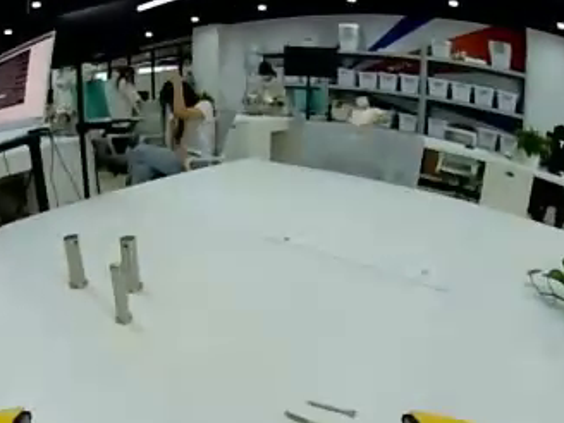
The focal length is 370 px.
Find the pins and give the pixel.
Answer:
(121, 296)

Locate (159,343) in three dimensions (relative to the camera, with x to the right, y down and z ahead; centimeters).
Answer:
(-11.1, 12.1, 30.5)

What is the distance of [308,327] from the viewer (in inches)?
13.89

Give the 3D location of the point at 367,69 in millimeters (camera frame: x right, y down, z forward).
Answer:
(1376, -2164, 5204)

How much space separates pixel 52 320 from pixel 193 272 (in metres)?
0.188

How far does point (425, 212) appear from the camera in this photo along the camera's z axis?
819mm

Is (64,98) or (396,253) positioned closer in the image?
(396,253)

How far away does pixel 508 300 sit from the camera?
43.6 cm

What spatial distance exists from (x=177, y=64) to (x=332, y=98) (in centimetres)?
289.8

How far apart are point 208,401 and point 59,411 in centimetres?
11.8

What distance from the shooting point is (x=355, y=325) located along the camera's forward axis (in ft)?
1.189

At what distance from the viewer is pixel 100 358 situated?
0.890 feet

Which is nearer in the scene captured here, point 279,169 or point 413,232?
point 413,232

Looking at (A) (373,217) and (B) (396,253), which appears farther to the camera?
(A) (373,217)

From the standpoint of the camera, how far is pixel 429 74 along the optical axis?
4729mm

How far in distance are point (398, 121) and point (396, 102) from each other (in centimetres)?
28.3

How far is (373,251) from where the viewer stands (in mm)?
561

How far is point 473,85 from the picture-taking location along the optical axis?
14.500 ft
